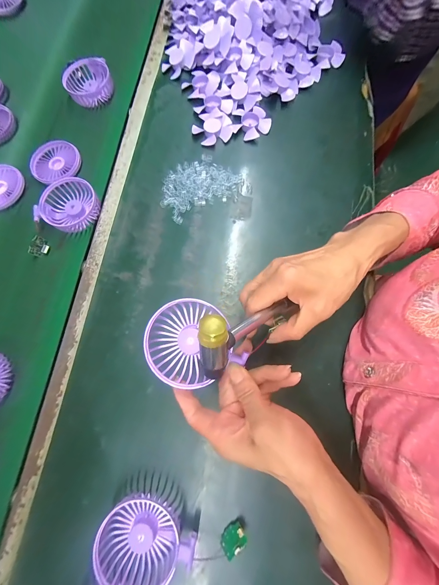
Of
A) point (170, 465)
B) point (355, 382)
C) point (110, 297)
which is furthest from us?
point (110, 297)

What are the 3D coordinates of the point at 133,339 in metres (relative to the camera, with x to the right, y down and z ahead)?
(-0.124, 0.067, 0.343)

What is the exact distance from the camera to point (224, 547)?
271mm

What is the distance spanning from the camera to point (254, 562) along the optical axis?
0.28 m

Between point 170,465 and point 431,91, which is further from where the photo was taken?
point 431,91

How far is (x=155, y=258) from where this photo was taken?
1.223 feet

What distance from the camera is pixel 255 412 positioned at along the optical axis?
0.20m

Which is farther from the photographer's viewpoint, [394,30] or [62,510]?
[394,30]

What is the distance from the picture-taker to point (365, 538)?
0.19 m

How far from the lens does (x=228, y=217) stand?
0.39m

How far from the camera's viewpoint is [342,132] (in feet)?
1.40

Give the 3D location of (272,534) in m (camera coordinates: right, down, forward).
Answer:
(0.064, 0.297, 0.293)

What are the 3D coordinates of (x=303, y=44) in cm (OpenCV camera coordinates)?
(16.1, -47.6, 45.8)

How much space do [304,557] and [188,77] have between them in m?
0.77

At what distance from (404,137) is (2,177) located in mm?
1658

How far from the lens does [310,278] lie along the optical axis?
215 mm

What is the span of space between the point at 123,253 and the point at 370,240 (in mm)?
329

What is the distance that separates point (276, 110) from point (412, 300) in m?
0.40

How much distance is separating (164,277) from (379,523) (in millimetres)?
361

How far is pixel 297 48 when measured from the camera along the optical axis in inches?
17.96

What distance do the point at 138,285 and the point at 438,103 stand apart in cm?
178.7

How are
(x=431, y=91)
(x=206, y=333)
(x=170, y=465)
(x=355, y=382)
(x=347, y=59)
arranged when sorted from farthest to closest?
1. (x=431, y=91)
2. (x=347, y=59)
3. (x=170, y=465)
4. (x=355, y=382)
5. (x=206, y=333)

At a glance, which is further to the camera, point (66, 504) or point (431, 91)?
point (431, 91)
